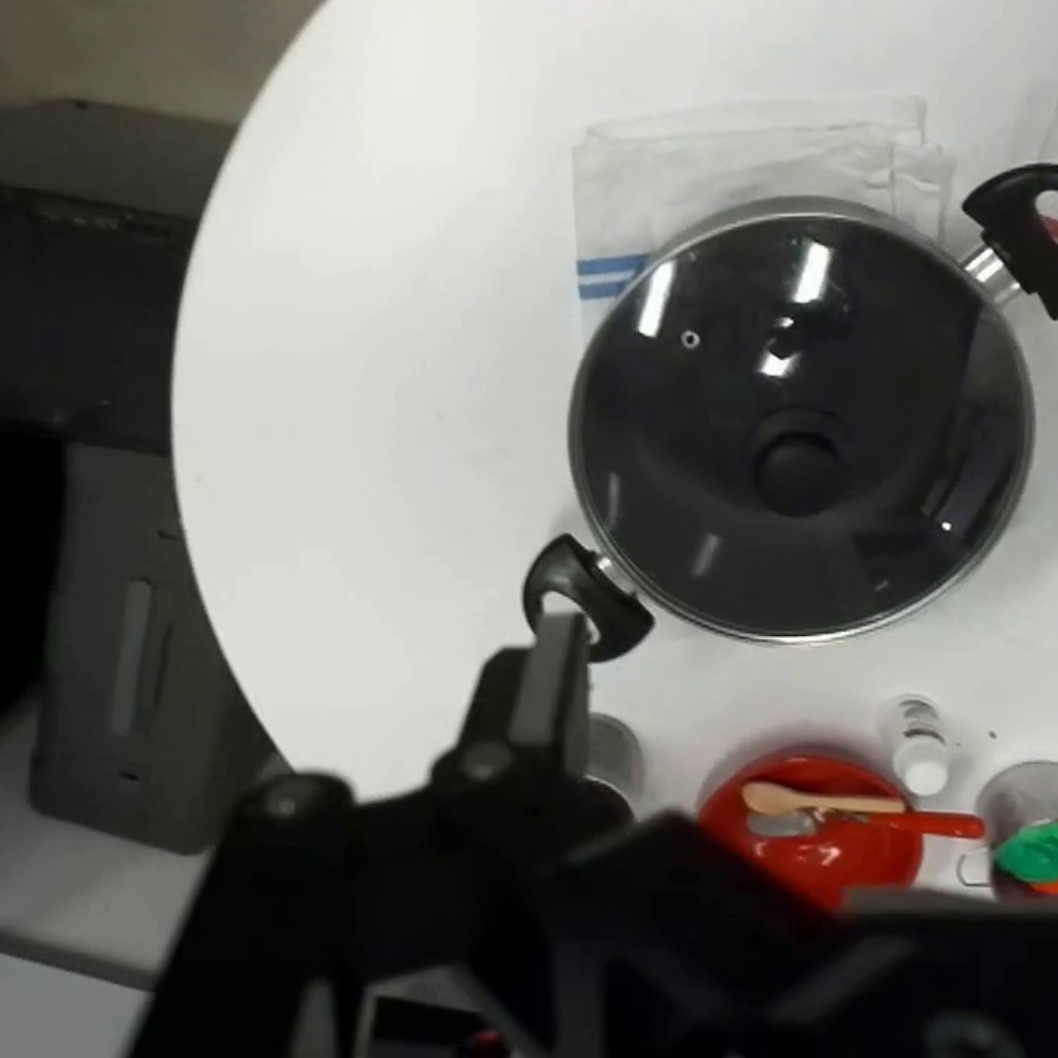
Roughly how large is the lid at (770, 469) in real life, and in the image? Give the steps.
True size ≈ 24.6 cm
Edges: (672, 610), (929, 245)
Size in pixels = √((929 - 672)² + (610 - 245)²) = 446 px
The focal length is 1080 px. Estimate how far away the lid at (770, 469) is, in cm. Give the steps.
Depth = focal length · true size / size in pixels = 1080 · 24.6 / 446 = 59.6 cm
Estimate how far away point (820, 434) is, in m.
0.547
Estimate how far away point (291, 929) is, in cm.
9.0
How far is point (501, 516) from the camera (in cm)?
75.1
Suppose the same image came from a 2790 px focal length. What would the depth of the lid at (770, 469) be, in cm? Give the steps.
Depth = focal length · true size / size in pixels = 2790 · 24.6 / 446 = 153.9 cm
